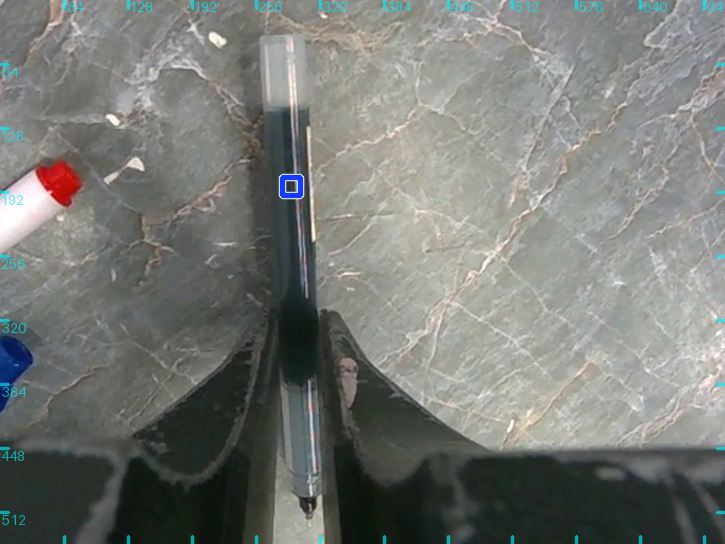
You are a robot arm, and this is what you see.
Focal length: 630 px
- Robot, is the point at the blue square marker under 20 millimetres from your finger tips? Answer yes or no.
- no
